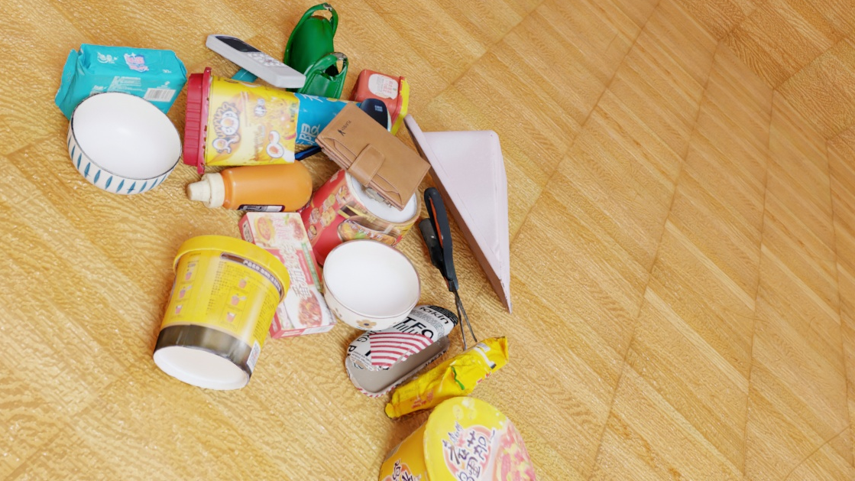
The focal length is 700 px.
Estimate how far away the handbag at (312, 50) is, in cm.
100.2
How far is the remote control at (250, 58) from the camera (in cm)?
95.6
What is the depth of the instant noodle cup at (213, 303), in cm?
68.4
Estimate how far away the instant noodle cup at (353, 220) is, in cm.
87.9
